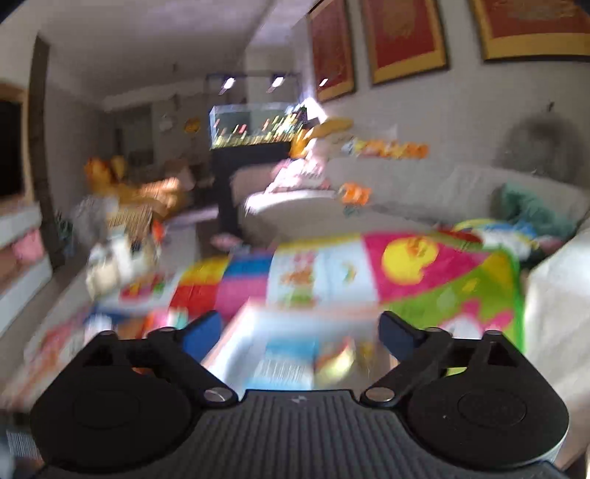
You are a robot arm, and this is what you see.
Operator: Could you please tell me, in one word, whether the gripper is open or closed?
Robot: Open
Operator: Tell which is farther away: the blue pack at (x=288, y=363) or the box at (x=295, y=324).
Robot: the box
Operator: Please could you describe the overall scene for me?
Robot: The photo shows a blurry living room, with a dark two-fingered gripper at the bottom edge. A grey sofa stands along the right-hand wall beneath framed red and gold pictures, and a lit fish tank is further back. Colourful toys and a bright patterned surface fill the middle of the room.
Operator: which one is more distant the yellow toy at (x=341, y=359) or the point at (x=335, y=102)
Robot: the point at (x=335, y=102)
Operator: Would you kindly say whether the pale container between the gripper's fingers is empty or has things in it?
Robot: It has things in it.
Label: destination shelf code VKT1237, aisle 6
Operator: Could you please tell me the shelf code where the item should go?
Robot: Shelf code VKT1237
